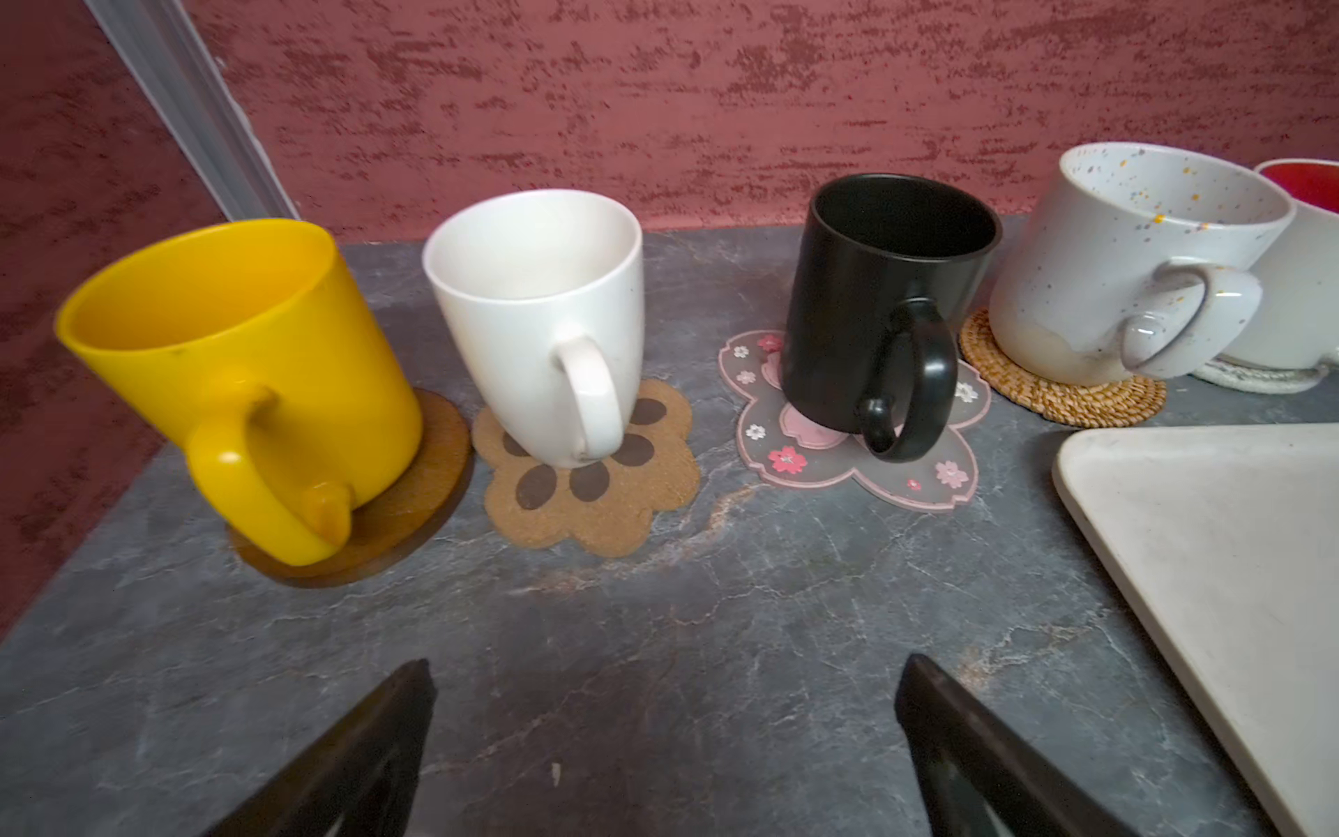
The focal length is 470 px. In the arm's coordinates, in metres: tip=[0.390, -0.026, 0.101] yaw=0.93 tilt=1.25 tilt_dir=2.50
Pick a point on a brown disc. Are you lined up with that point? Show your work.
Brown disc: at (405, 508)
Spot straight below the gripper: (666, 784)
Offset right in the picture ≈ -0.120 m
Offset up in the picture ≈ 0.099 m
Picture right, in the arm's axes = (cos(yaw), sin(yaw)) = (cos(0.93), sin(0.93)) = (0.598, 0.802)
Picture up, in the arm's axes = (-sin(yaw), cos(yaw)) = (-0.802, 0.598)
Move = offset right · picture right + offset up · picture up = -0.120 · (0.598, 0.802) + 0.099 · (-0.802, 0.598) = (-0.151, -0.037) m
Goal = tip + move = (0.390, -0.026) + (-0.151, -0.037) = (0.239, -0.063) m
Length of the move = √((-0.151)² + (-0.037)²) = 0.155 m
Lined up (within 0.02 m)? 0.155 ≥ 0.02, so no
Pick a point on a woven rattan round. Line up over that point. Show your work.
Woven rattan round: at (1065, 398)
Spot straight below the gripper: (666, 784)
Offset right in the picture ≈ 0.228 m
Offset up in the picture ≈ 0.160 m
Picture right, in the arm's axes = (cos(yaw), sin(yaw)) = (cos(0.93), sin(0.93)) = (0.598, 0.802)
Picture up, in the arm's axes = (-sin(yaw), cos(yaw)) = (-0.802, 0.598)
Move = offset right · picture right + offset up · picture up = 0.228 · (0.598, 0.802) + 0.160 · (-0.802, 0.598) = (0.008, 0.279) m
Goal = tip + move = (0.390, -0.026) + (0.008, 0.279) = (0.398, 0.253) m
Length of the move = √(0.008² + 0.279²) = 0.279 m
Lined up to begin with (within 0.02 m)? 0.279 ≥ 0.02, so no
